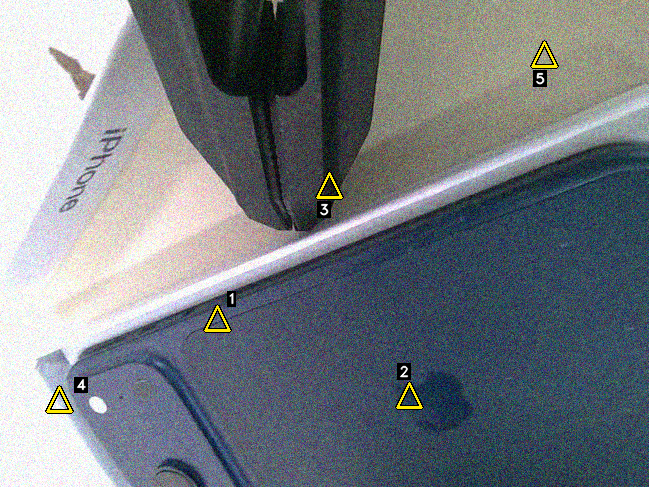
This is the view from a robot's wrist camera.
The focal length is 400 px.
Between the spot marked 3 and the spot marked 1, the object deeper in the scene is the spot marked 1.
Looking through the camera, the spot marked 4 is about 12.8 cm away.
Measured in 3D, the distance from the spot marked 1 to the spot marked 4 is 7.4 cm.
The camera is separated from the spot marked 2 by 9.0 cm.
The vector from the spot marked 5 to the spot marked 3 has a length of 5.8 cm.
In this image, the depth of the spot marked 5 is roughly 8.7 cm.
